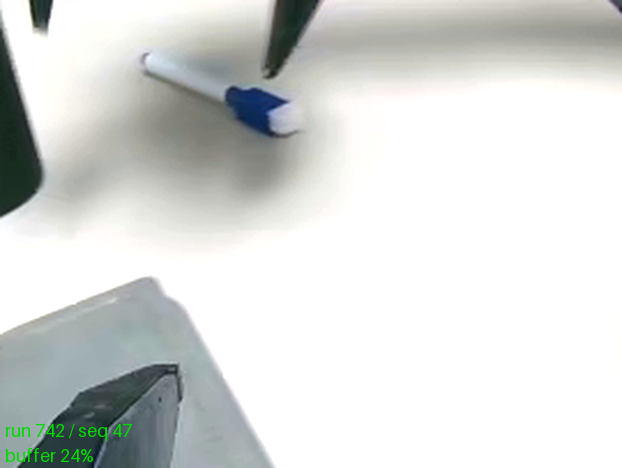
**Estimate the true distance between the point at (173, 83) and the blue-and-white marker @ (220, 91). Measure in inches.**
Around 1.5 in, point to point.

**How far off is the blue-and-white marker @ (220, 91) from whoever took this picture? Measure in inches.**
I'd say 15.7 in.

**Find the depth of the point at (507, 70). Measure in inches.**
Estimated at 15.5 in.

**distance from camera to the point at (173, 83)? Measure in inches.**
About 16.8 in from the camera.

